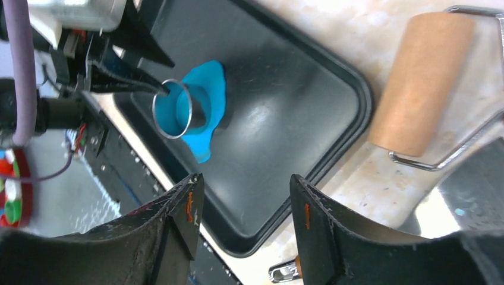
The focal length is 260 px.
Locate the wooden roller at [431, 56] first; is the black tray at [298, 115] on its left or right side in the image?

left

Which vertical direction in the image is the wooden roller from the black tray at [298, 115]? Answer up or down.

up

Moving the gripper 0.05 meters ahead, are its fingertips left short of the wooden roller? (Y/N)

Y.

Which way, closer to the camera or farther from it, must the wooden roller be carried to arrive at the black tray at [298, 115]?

farther

